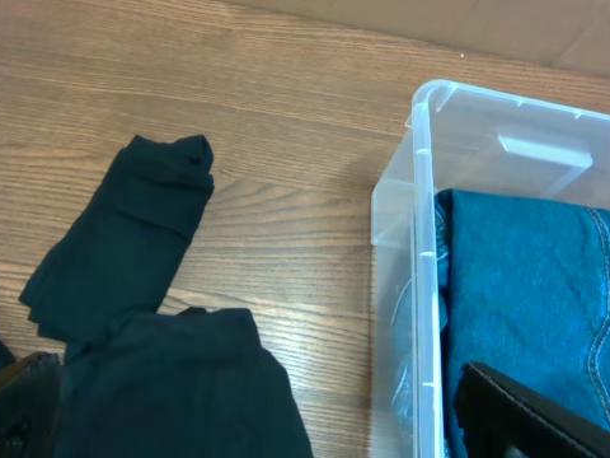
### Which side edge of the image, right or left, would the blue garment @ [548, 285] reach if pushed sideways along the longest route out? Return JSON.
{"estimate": "left"}

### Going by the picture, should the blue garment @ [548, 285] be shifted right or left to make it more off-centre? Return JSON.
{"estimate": "right"}

